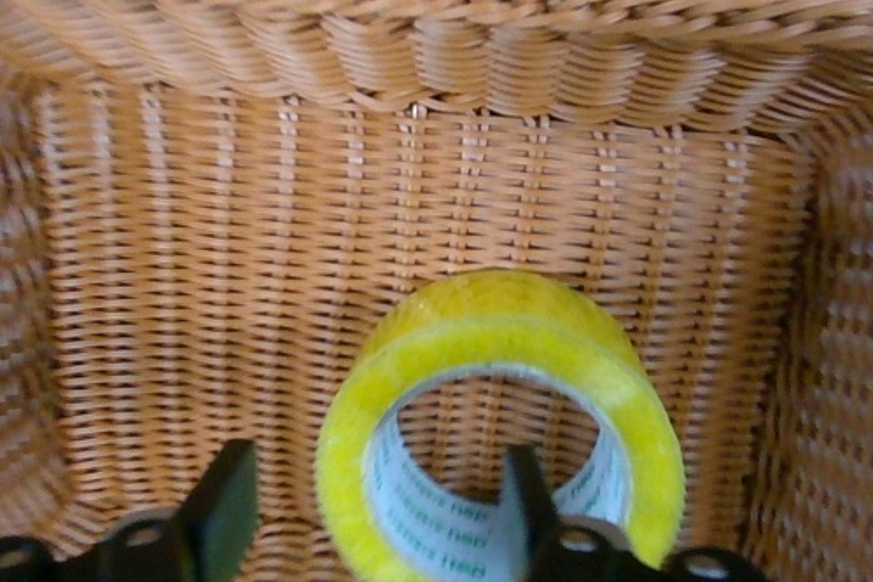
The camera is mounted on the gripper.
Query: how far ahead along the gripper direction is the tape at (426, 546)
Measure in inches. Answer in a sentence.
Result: For the fingertips to be even with the tape at (426, 546), the arm must advance 2.4 inches.
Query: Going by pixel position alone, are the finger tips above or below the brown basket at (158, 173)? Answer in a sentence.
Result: The finger tips appear below the brown basket at (158, 173) in the image.
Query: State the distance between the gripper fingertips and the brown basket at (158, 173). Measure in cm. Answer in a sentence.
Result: Measured at the fingertips, my distance to the brown basket at (158, 173) is 14.5 centimeters.
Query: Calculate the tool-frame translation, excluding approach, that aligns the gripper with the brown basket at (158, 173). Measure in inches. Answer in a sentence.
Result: To line the gripper up with the brown basket at (158, 173) in its own frame, it should move 3.3 inches to the left and 3.2 inches up.
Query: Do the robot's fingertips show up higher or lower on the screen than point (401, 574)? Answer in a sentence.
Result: In the shot, the robot's fingertips appear higher than point (401, 574).
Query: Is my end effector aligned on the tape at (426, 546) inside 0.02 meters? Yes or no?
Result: No.
